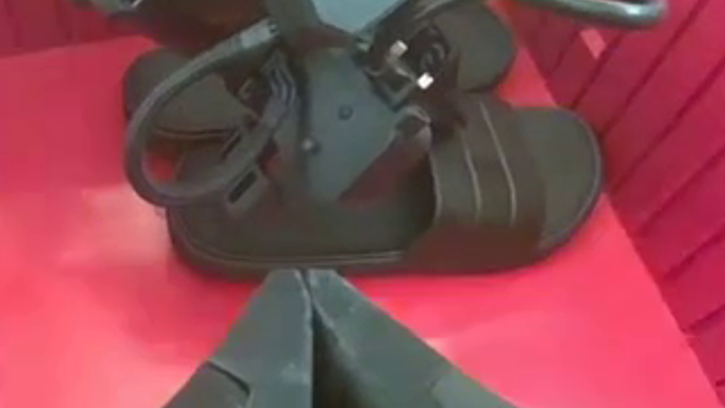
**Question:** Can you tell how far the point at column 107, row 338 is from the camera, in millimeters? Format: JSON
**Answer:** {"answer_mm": 382}

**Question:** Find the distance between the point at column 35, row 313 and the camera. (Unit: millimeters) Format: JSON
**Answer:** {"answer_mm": 376}

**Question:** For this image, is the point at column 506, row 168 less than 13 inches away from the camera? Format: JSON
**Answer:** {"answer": false}

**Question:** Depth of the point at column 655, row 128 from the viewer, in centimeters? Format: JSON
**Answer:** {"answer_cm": 44.7}

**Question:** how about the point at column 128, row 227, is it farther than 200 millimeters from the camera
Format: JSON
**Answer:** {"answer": true}

